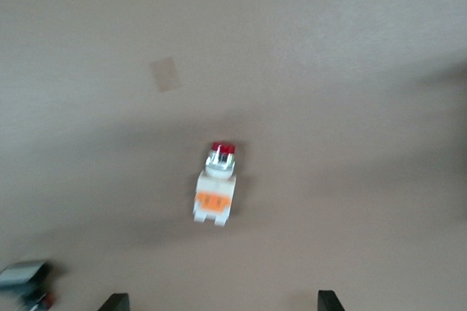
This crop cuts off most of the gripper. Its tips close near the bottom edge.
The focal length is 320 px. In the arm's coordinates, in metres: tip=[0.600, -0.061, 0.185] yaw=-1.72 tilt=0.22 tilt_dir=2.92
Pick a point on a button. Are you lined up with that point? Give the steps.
Button: at (215, 197)
Going straight down, the gripper lands at: (238, 184)
Gap right in the picture ≈ -0.023 m
Gap up in the picture ≈ -0.004 m
Picture right, in the arm's axes = (cos(yaw), sin(yaw)) = (cos(-1.72), sin(-1.72)) = (-0.149, -0.989)
Picture up, in the arm's axes = (-sin(yaw), cos(yaw)) = (0.989, -0.149)
Move = gap right × picture right + gap up × picture up = -0.023 × (-0.149, -0.989) + (-0.004) × (0.989, -0.149) = (-0.001, 0.023) m
Goal = tip + move = (0.600, -0.061) + (-0.001, 0.023) = (0.599, -0.038) m
Length of the move = √((-0.001)² + 0.023²) = 0.023 m
Lined up (within 0.02 m)? 0.023 ≥ 0.02, so no
